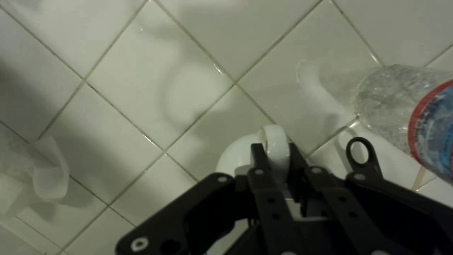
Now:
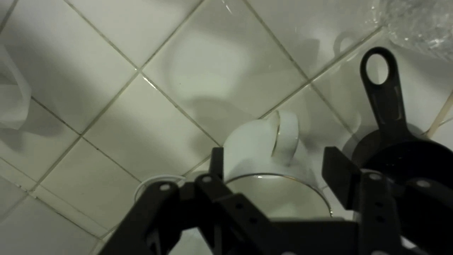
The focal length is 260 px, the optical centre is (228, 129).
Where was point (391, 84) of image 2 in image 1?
[372, 164]
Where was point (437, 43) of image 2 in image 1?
[404, 129]
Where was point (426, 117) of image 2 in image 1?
[406, 182]
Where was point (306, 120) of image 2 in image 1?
hidden
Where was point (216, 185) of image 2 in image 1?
on the gripper
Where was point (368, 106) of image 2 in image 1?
hidden
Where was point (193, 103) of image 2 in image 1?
hidden
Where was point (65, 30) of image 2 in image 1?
[105, 122]
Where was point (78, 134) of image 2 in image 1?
[106, 205]
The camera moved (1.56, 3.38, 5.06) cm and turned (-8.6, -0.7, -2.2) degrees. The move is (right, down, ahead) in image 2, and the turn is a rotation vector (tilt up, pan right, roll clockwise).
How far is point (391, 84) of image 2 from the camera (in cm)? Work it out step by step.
Match in image 1: (372, 164)
Lens distortion: small
With the camera's turn undone = (372, 164) rotated by (8.6, 0.7, 2.2) degrees = (374, 130)
Disparity in y = 130 - 84 = 46 px
Pixels from centre = 130 - 129 = 1 px
Depth = (focal length * move down - pixels from centre * move ahead) / disparity = (260 * 3.38 - 1 * 5.06) / 46 = (878.8 - 5.06) / 46 = 873.74 / 46 = 19.0 cm
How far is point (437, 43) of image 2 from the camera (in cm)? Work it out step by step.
Match in image 1: (404, 129)
Lens distortion: small
With the camera's turn undone = (404, 129) rotated by (8.6, 0.7, 2.2) degrees = (411, 97)
Disparity in y = 97 - 43 = 54 px
Pixels from centre = 97 - 129 = -32 px
Depth = (focal length * move down - pixels from centre * move ahead) / disparity = (260 * 3.38 - (-32) * 5.06) / 54 = (878.8 - (-161.92)) / 54 = 1040.72 / 54 = 19.3 cm
